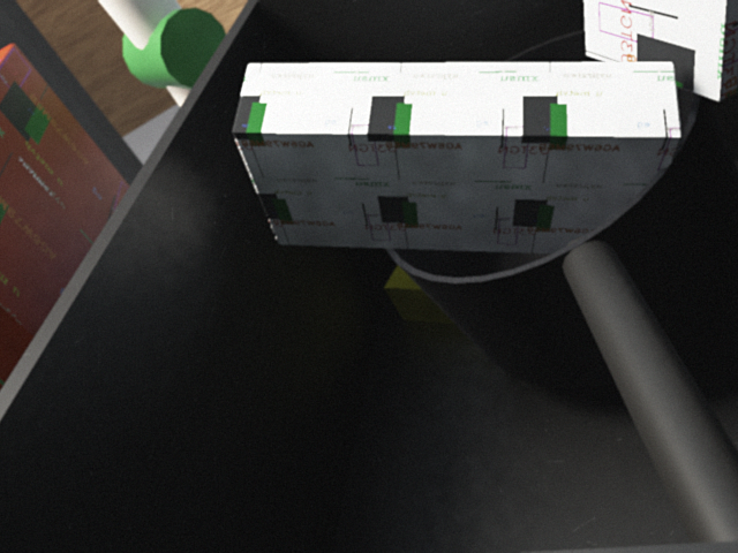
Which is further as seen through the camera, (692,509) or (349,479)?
(349,479)

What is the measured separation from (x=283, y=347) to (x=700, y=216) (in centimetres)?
22.3

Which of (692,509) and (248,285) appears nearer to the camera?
(692,509)

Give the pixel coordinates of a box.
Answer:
(453,150)

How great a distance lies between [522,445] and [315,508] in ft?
0.393

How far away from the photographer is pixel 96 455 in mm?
285

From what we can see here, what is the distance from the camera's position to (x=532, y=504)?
389 mm

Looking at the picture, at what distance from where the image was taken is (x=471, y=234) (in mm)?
365

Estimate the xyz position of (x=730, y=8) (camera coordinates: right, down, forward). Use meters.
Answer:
(0.134, -0.099, 0.279)

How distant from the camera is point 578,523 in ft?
1.215

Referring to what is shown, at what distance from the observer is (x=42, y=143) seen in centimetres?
44.4

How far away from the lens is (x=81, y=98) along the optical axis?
5.573 ft

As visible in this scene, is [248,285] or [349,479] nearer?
[248,285]

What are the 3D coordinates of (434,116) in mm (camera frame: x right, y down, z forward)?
(27, -65, 306)

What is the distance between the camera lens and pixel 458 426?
1.461 ft

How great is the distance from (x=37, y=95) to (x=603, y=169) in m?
0.347

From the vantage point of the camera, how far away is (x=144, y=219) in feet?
1.107

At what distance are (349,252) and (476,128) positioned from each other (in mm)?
233
